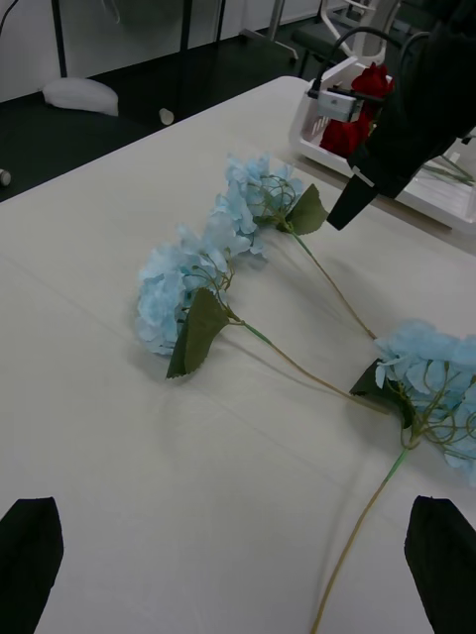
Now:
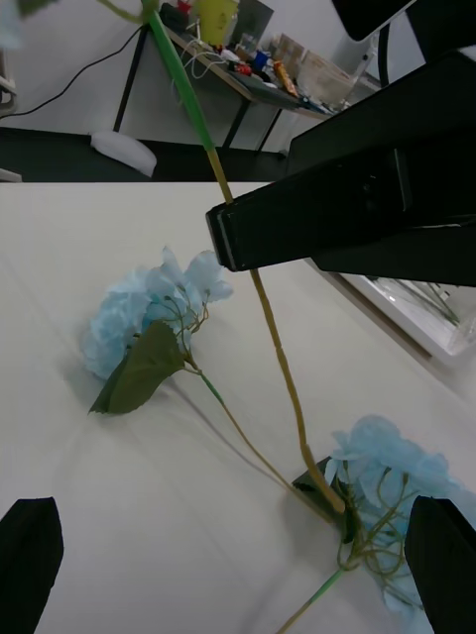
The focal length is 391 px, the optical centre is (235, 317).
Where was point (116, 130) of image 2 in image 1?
[64, 75]
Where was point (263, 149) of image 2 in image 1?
[221, 37]
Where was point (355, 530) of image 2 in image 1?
[411, 416]
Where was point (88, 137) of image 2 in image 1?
[40, 93]
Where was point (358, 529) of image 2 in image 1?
[414, 414]
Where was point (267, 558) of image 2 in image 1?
[344, 456]
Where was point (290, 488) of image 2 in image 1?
[348, 397]
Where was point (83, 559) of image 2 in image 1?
[205, 497]
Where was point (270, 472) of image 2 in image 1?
[327, 387]
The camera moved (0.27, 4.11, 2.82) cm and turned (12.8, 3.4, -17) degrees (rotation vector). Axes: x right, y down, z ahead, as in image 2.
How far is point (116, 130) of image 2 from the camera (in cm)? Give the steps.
Match in image 1: (64, 75)
Lens distortion: too large to triangulate
Depth ≈ 233.0 cm
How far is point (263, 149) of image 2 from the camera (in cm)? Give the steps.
Match in image 1: (221, 37)
Lens distortion: too large to triangulate
Depth ≈ 366.8 cm
